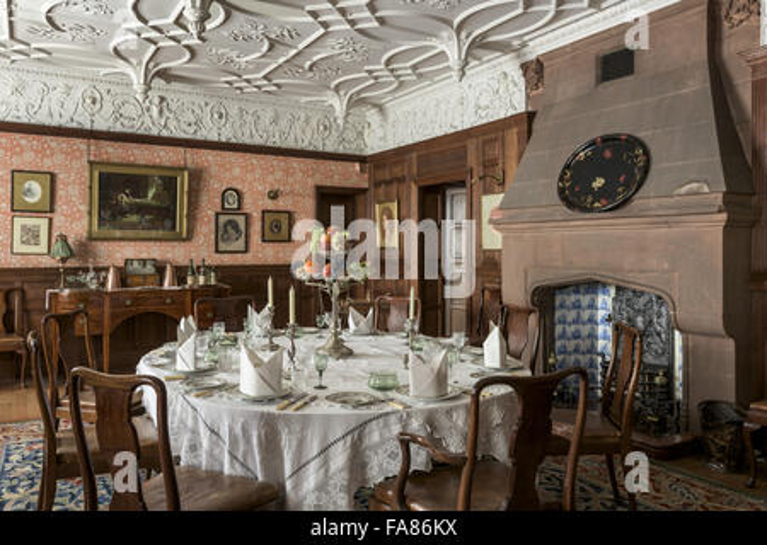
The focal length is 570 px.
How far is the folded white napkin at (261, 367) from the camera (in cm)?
244.5
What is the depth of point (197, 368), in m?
2.87
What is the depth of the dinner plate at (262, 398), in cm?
240.6
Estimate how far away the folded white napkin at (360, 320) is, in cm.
430.3
